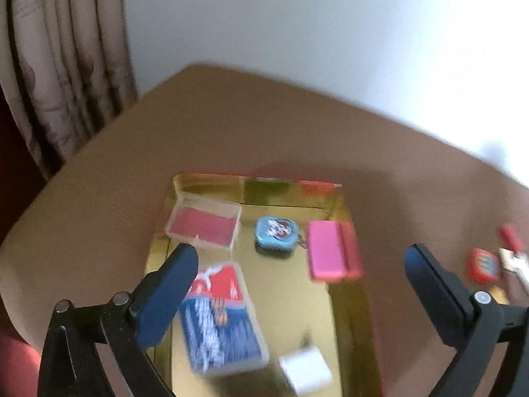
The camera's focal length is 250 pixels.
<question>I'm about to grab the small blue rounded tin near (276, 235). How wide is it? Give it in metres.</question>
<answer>0.045 metres</answer>
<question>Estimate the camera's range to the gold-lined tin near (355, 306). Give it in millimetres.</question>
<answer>216 millimetres</answer>
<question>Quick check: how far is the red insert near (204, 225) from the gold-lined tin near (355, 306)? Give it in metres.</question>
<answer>0.174 metres</answer>
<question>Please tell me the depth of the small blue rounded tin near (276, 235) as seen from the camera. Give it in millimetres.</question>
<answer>250 millimetres</answer>
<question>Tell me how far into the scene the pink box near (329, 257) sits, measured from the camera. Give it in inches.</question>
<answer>9.6 inches</answer>
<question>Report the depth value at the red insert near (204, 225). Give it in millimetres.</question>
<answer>237 millimetres</answer>
